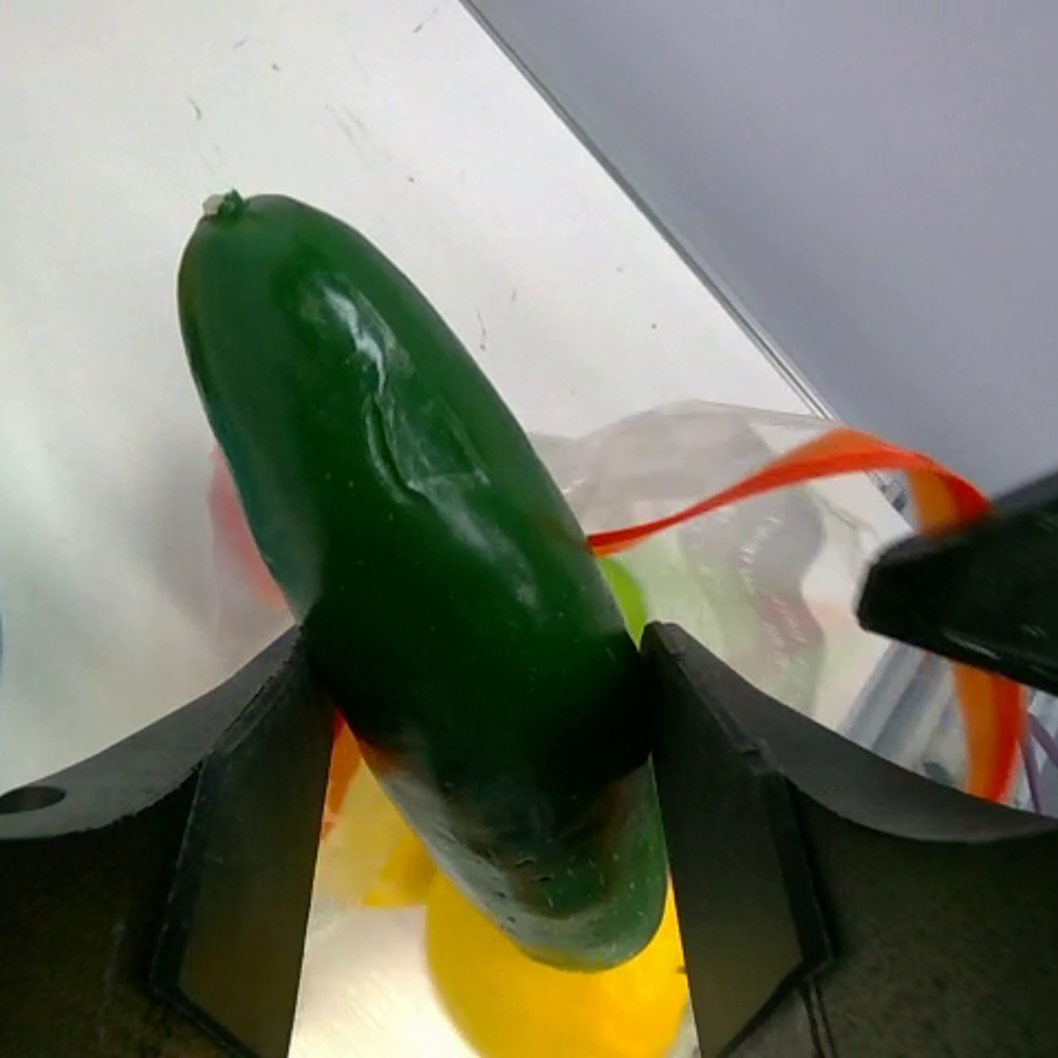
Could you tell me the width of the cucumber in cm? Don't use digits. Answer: four centimetres
